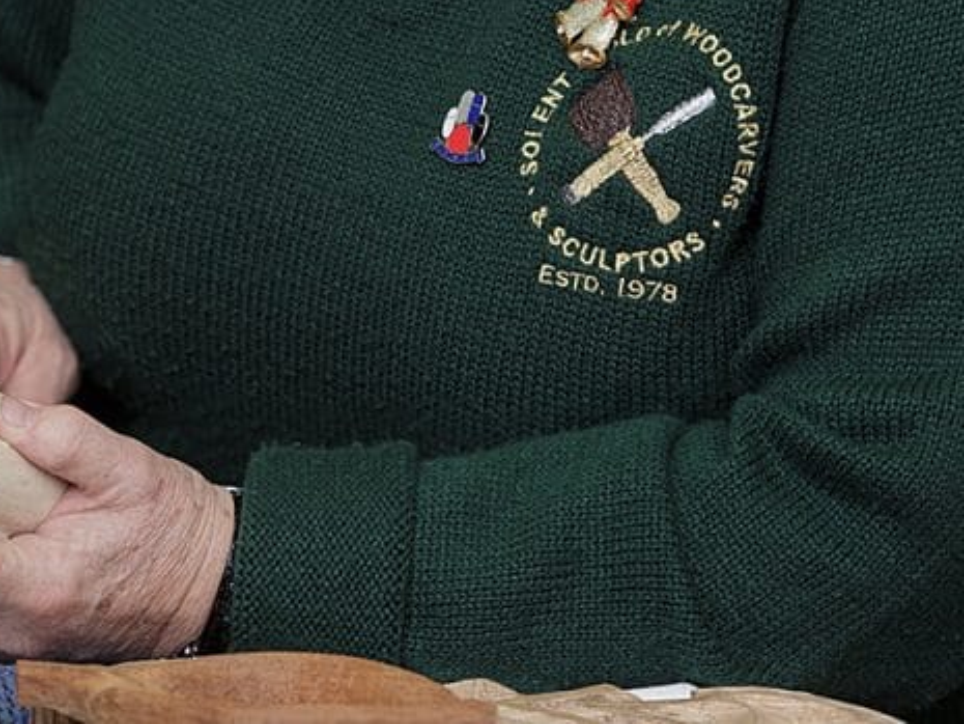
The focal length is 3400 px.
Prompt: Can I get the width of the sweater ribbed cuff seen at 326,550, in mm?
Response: roughly 73 mm

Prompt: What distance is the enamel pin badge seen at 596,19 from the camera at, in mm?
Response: roughly 1245 mm

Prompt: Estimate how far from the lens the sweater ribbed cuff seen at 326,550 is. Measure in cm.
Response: roughly 118.8 cm

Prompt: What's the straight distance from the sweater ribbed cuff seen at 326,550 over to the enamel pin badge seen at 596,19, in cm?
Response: roughly 22.2 cm

